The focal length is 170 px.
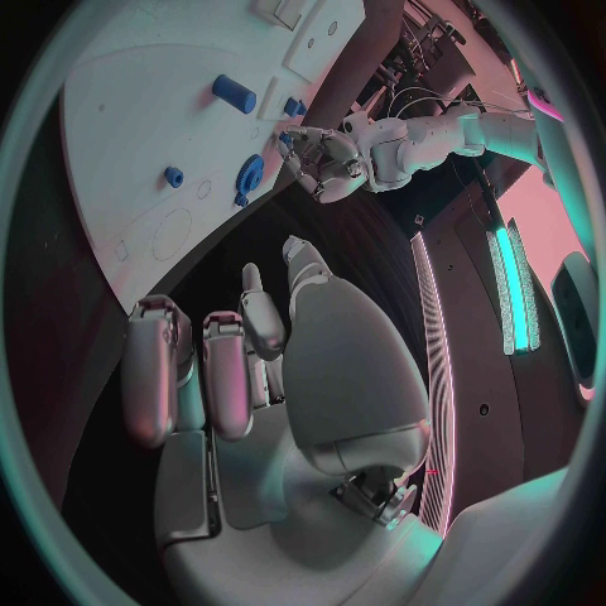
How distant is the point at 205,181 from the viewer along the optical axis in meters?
0.173

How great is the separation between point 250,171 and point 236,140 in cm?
6.6

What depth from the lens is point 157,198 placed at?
0.118 m

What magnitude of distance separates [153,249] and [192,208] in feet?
0.214

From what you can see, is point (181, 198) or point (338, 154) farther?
point (338, 154)

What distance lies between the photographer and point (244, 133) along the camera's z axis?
0.570ft

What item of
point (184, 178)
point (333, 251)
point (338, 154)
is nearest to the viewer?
point (184, 178)

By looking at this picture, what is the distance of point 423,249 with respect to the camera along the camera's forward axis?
237.2 centimetres

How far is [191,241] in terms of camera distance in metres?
0.228

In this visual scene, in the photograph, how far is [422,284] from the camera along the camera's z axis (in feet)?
6.725

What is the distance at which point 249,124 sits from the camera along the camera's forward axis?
168mm

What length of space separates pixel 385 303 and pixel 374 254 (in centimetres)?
39.1

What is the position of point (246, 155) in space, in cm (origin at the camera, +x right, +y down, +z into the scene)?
(-7.9, -18.0, 21.6)

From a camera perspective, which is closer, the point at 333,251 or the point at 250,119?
the point at 250,119

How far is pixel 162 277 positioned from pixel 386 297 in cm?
141.4

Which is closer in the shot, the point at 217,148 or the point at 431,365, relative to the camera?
the point at 217,148

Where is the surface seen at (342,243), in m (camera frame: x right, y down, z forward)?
(0.309, -0.333, 1.133)

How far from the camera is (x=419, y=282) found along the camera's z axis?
2.096m

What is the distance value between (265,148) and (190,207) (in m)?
0.159

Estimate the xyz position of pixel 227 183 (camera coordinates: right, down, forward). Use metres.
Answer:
(-0.107, -0.145, 0.223)

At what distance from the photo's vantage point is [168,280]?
232mm

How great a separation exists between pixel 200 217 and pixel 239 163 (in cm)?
8.7

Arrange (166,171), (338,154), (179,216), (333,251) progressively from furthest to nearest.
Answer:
(333,251) > (338,154) > (179,216) > (166,171)
